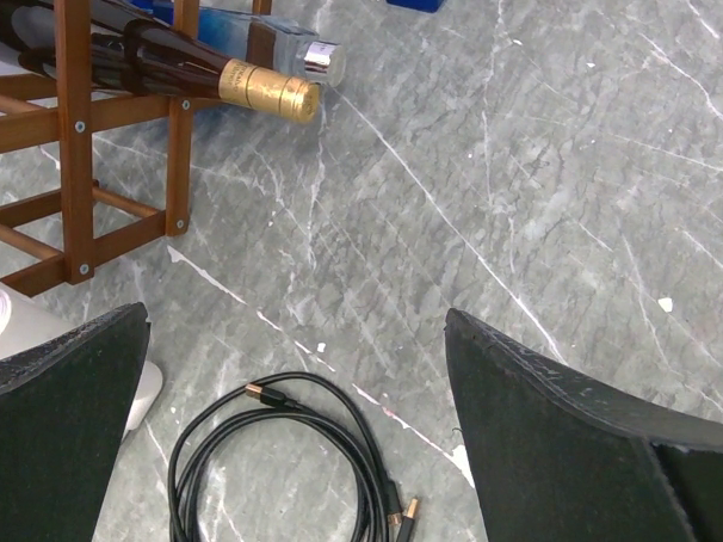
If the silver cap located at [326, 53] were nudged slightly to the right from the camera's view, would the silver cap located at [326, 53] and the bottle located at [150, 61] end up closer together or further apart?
further apart
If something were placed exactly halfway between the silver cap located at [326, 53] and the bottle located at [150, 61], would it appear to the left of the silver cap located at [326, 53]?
yes
